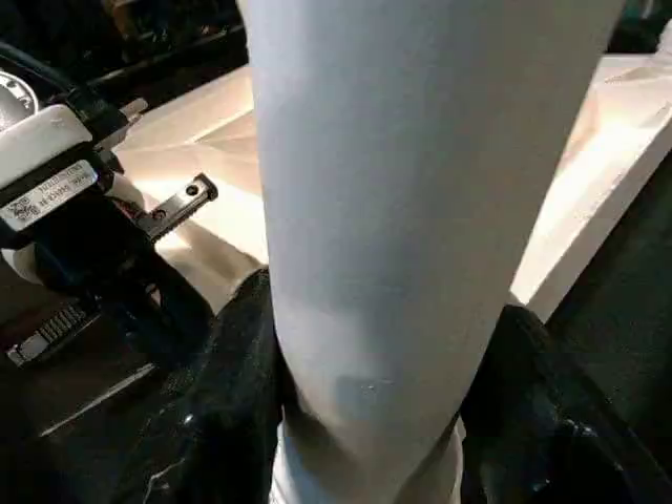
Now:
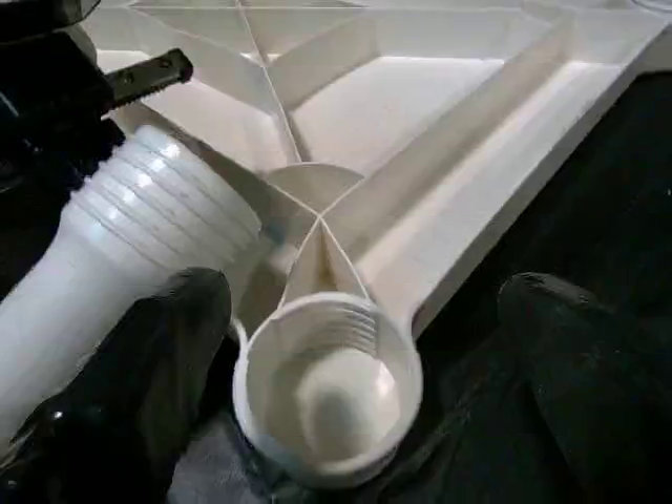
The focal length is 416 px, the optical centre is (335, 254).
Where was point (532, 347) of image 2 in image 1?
on the gripper
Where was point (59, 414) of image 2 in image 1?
on the gripper
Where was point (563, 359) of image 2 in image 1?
on the gripper
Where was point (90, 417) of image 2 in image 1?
on the gripper
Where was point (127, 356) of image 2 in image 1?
on the gripper
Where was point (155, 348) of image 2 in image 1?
on the gripper
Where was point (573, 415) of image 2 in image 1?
on the gripper
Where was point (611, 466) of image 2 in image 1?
on the gripper
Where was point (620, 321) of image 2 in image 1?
on the gripper
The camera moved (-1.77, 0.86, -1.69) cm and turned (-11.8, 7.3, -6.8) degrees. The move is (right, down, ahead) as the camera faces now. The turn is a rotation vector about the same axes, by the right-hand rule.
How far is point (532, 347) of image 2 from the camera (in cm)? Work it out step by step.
In image 1: it moves with the camera, so can't triangulate
Estimated depth ≈ 8.5 cm
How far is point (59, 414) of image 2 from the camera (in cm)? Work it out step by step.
In image 1: it moves with the camera, so can't triangulate
Estimated depth ≈ 5.2 cm
